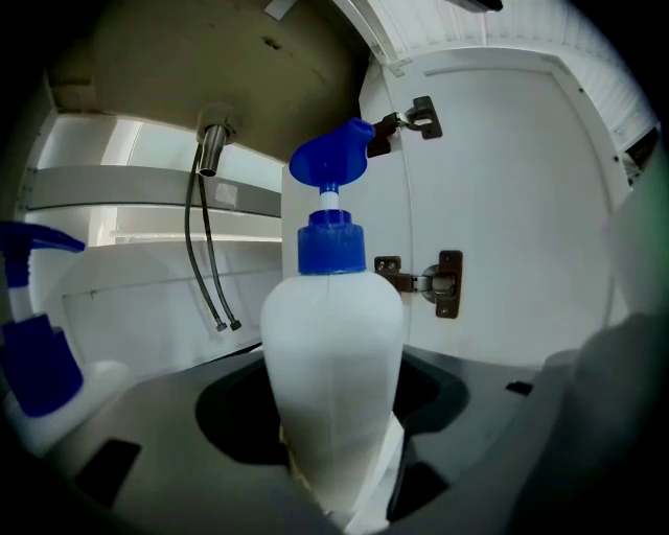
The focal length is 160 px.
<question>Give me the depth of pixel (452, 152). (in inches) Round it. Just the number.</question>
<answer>4</answer>
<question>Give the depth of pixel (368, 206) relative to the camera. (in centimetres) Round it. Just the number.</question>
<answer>18</answer>
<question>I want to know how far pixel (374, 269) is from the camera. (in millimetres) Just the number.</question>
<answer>178</answer>
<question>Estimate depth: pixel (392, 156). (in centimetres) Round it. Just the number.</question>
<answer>15</answer>
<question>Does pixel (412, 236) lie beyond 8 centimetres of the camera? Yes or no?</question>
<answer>Yes.</answer>
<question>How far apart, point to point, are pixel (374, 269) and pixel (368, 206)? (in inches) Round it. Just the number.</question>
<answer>3</answer>
